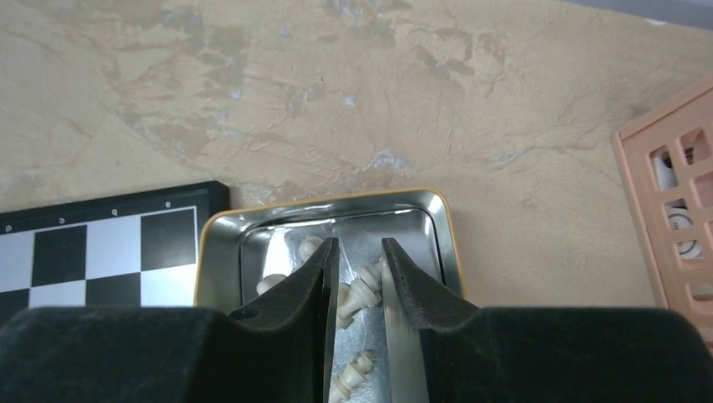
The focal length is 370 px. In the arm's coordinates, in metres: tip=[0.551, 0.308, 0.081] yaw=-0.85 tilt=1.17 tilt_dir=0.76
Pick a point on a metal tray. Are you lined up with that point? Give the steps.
Metal tray: at (253, 237)
Spot straight below the gripper: (368, 261)
Error right in the picture ~ -0.066 m
Error up in the picture ~ 0.014 m
Picture right, in the arm's axes = (cos(yaw), sin(yaw)) = (cos(-0.85), sin(-0.85)) = (0.660, -0.751)
Picture up, in the arm's axes = (-sin(yaw), cos(yaw)) = (0.751, 0.660)
Move = error right * picture right + error up * picture up = -0.066 * (0.660, -0.751) + 0.014 * (0.751, 0.660) = (-0.033, 0.059) m
Target = tip + move = (0.551, 0.308) + (-0.033, 0.059) = (0.518, 0.367) m
Length of the move = sqrt((-0.033)**2 + 0.059**2) = 0.068 m
Lined up (within 0.02 m)? 0.068 >= 0.02, so no
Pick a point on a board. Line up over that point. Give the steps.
Board: at (100, 251)
Spot straight below the gripper: (368, 261)
Error right in the picture ~ -0.151 m
Error up in the picture ~ 0.004 m
Picture right, in the arm's axes = (cos(yaw), sin(yaw)) = (cos(-0.85), sin(-0.85)) = (0.660, -0.751)
Picture up, in the arm's axes = (-sin(yaw), cos(yaw)) = (0.751, 0.660)
Move = error right * picture right + error up * picture up = -0.151 * (0.660, -0.751) + 0.004 * (0.751, 0.660) = (-0.097, 0.116) m
Target = tip + move = (0.551, 0.308) + (-0.097, 0.116) = (0.454, 0.424) m
Length of the move = sqrt((-0.097)**2 + 0.116**2) = 0.151 m
Lined up to begin with (within 0.02 m)? 0.151 >= 0.02, so no
